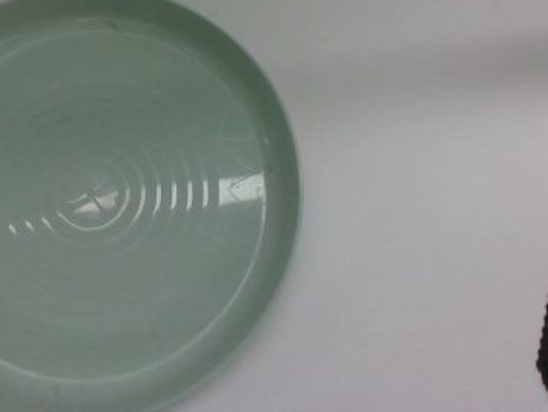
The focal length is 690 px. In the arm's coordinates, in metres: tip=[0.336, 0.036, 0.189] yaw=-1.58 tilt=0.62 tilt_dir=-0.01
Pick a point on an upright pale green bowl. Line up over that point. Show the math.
Upright pale green bowl: pixel (83, 200)
Going straight down, the gripper lands at: (248, 322)
Error right in the image ≈ -0.075 m
Error up in the image ≈ 0.052 m
Image right, in the arm's axes = (cos(yaw), sin(yaw)) = (cos(-1.58), sin(-1.58)) = (-0.009, -1.000)
Image up, in the arm's axes = (-sin(yaw), cos(yaw)) = (1.000, -0.009)
Move = error right × image right + error up × image up = -0.075 × (-0.009, -1.000) + 0.052 × (1.000, -0.009) = (0.053, 0.075) m
Target = tip + move = (0.336, 0.036) + (0.053, 0.075) = (0.389, 0.111) m
Length of the move = √(0.053² + 0.075²) = 0.092 m
Lined up before moving (within 0.02 m)? 0.092 ≥ 0.02, so no
